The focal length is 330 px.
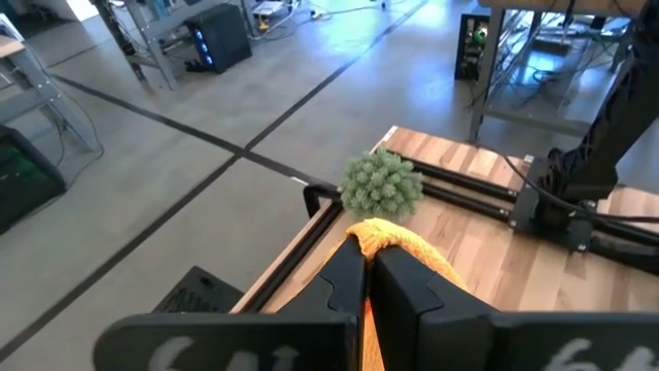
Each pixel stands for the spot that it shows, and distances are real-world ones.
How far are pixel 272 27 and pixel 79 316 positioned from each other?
3559 millimetres

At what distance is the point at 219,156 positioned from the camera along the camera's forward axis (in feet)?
7.671

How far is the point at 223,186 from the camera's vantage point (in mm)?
2106

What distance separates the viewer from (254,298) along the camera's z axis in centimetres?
57.3

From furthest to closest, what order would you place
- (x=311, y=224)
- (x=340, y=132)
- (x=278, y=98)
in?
(x=278, y=98), (x=340, y=132), (x=311, y=224)

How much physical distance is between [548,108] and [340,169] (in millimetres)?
1243

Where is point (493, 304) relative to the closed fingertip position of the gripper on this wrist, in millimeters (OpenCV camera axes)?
(245, 164, 416)

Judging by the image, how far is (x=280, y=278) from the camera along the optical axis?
0.599m

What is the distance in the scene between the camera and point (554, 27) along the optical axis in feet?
7.659

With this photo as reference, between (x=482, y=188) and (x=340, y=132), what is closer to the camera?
(x=482, y=188)

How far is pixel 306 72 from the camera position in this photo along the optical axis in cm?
310.8

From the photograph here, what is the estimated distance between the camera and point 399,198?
57.3 centimetres

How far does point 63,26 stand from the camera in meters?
5.111

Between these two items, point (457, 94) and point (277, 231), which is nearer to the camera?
point (277, 231)

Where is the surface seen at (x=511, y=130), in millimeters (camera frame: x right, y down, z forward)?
(1135, -372, 2109)

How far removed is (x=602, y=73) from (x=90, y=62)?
500.0 centimetres

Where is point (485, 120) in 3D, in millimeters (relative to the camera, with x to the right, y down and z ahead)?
(1015, -458, 2208)

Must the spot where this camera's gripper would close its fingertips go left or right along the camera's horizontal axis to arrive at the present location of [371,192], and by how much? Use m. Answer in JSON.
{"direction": "right", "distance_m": 0.056}

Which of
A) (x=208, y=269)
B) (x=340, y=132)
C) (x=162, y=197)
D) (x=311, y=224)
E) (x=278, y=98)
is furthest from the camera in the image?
(x=278, y=98)

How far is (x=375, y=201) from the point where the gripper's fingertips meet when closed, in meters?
0.476

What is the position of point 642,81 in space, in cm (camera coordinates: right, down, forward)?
(33.0, -11.4, 35.3)

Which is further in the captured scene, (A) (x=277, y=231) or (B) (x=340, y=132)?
(B) (x=340, y=132)

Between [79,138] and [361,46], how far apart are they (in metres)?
2.590

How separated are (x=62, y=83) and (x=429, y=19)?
159.52 inches

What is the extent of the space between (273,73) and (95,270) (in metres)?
2.201

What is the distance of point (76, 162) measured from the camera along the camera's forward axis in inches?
97.85

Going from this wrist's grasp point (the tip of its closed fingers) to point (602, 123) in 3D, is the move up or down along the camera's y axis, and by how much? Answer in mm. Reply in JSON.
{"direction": "up", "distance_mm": 103}
